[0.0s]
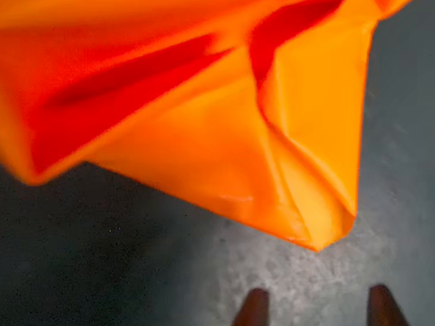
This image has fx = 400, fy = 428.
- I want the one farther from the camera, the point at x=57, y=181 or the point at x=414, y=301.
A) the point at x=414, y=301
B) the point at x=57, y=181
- A
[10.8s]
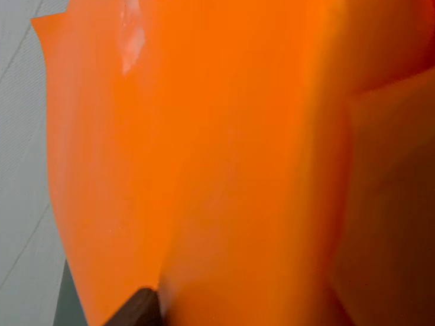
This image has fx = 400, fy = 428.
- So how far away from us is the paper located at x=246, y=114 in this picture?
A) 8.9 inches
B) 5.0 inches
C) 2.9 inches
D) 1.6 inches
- C
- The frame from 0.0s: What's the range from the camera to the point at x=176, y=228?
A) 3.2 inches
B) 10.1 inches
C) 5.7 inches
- C
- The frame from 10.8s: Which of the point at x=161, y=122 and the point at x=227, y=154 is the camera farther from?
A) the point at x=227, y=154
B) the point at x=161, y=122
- B
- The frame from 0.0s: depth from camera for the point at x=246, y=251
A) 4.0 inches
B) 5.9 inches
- B
